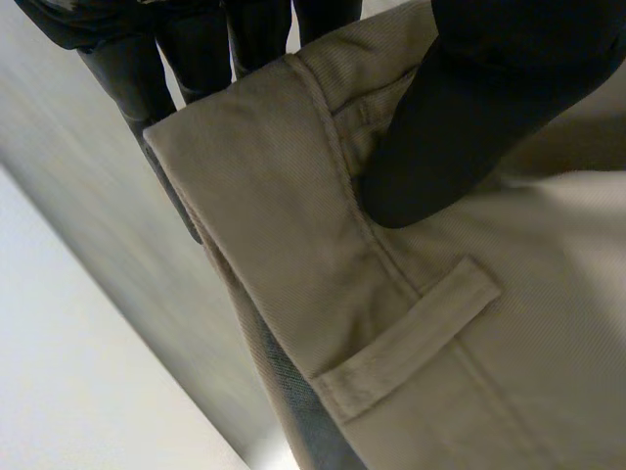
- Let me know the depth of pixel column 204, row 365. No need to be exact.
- Somewhere near 24 inches.
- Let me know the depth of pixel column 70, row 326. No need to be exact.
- Somewhere near 23 inches.
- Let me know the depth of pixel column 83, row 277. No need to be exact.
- Somewhere near 23 inches.
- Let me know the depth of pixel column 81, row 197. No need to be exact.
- Somewhere near 22 inches.
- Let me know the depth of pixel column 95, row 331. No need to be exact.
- Somewhere near 23 inches.
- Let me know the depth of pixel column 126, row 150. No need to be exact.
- Somewhere near 22 inches.
